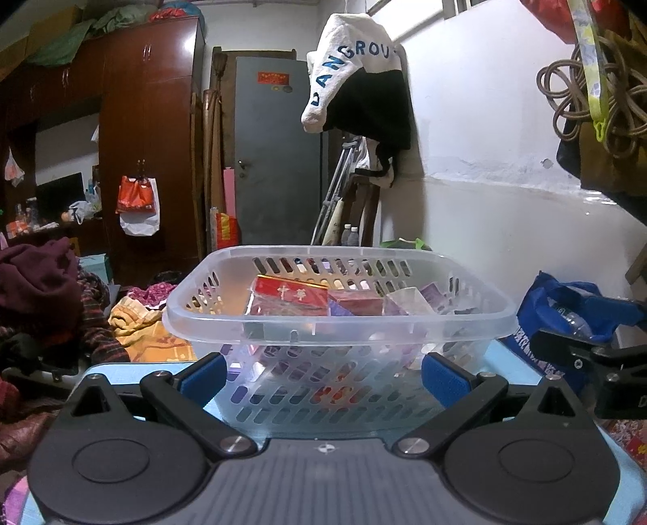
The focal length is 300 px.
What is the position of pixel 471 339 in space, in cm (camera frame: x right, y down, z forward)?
(10.7, 3.9, 19.7)

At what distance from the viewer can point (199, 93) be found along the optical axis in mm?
1972

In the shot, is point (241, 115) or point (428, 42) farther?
point (241, 115)

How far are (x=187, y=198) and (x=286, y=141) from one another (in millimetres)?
972

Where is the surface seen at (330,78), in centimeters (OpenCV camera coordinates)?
(2.9, -76.5, 91.2)

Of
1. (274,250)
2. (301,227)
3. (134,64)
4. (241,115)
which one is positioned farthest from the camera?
(301,227)

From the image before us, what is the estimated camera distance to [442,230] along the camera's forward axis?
1069 millimetres

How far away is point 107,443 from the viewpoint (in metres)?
0.05

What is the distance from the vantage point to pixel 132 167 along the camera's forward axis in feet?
5.84

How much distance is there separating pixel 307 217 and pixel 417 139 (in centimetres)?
160.6

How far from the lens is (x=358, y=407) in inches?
9.35

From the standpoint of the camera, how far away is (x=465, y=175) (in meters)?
0.90

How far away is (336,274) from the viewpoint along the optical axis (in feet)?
1.19

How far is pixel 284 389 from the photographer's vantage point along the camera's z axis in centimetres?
22.2

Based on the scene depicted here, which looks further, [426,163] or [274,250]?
[426,163]

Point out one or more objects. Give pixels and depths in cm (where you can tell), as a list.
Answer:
- white wall (485, 201): 82.8 cm
- red box (289, 292): 21.7 cm
- clear slotted plastic basket (227, 323)

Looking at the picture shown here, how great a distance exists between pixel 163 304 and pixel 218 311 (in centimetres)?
85.7

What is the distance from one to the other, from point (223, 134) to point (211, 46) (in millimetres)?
959
